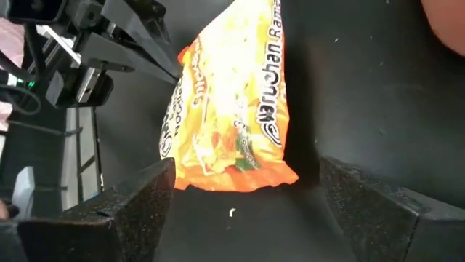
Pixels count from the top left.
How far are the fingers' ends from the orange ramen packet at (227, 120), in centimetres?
approx 3.9 cm
